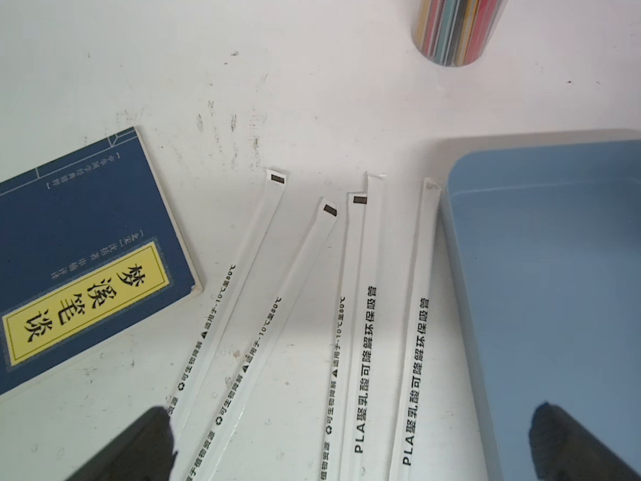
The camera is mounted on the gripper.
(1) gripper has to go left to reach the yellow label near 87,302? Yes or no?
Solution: Yes.
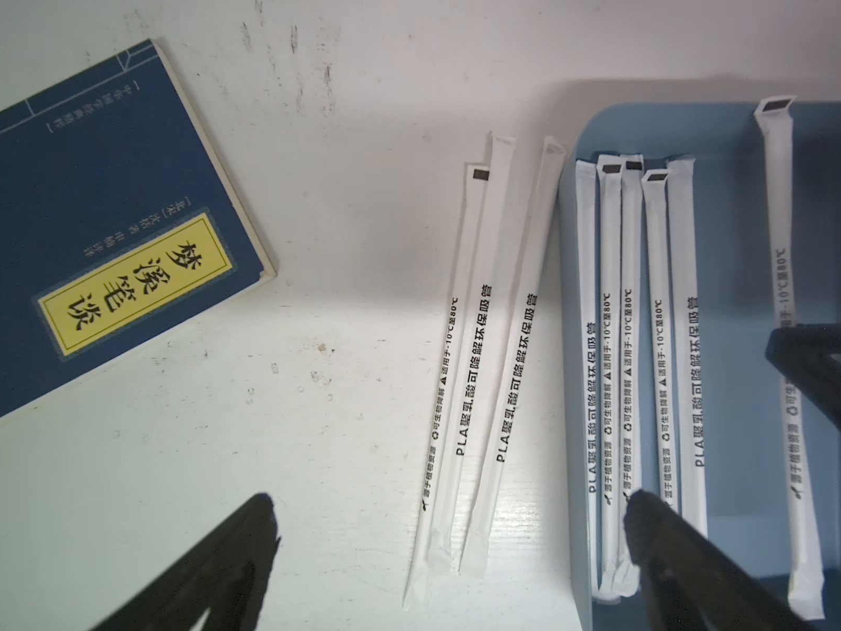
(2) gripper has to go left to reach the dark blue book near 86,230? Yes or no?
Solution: Yes.
